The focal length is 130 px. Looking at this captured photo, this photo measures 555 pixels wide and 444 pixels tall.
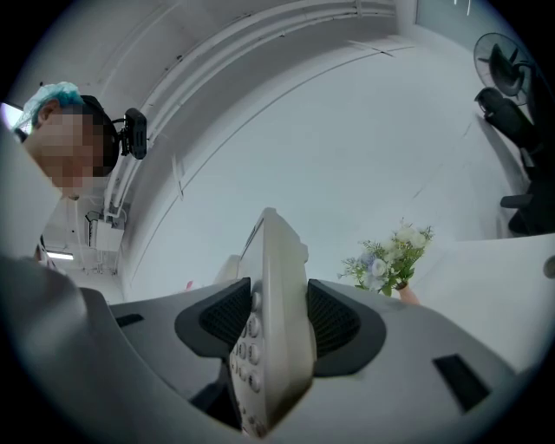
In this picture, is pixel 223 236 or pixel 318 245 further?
pixel 223 236

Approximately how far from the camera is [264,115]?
2.687 feet

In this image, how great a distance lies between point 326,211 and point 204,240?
789mm

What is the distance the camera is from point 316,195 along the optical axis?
59.7 centimetres

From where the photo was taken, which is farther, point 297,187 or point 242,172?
point 242,172

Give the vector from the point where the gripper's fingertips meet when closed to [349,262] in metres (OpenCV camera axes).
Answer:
(0.241, 0.092, 0.285)

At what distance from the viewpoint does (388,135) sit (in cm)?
49.7

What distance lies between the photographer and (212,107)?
1.136 meters

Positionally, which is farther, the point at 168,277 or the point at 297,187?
the point at 168,277

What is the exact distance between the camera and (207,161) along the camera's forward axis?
0.953 m

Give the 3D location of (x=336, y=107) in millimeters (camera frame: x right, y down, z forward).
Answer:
(359, -693, 629)

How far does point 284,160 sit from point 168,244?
124.8cm

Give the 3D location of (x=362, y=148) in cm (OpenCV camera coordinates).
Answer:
(41.8, -34.9, 54.4)

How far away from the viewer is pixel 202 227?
0.848 m

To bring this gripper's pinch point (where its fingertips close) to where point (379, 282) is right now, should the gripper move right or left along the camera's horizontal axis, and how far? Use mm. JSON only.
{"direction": "right", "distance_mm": 274}

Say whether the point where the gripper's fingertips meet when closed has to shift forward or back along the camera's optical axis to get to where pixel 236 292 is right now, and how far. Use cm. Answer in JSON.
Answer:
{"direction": "back", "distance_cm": 1.9}

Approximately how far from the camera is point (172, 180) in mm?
1142

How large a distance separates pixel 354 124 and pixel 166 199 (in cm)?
170.3

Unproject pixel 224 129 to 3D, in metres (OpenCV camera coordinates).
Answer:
(-0.495, -0.815, 1.018)

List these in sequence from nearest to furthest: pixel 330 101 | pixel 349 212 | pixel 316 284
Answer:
1. pixel 316 284
2. pixel 349 212
3. pixel 330 101

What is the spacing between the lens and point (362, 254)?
0.372 metres

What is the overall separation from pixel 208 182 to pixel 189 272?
2.303 feet

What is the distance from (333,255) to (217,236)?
67.4 centimetres

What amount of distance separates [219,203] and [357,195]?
2.595ft

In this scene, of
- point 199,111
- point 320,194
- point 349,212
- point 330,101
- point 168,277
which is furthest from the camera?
point 199,111

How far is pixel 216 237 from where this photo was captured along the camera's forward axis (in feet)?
2.572

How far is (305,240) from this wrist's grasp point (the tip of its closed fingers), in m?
0.495
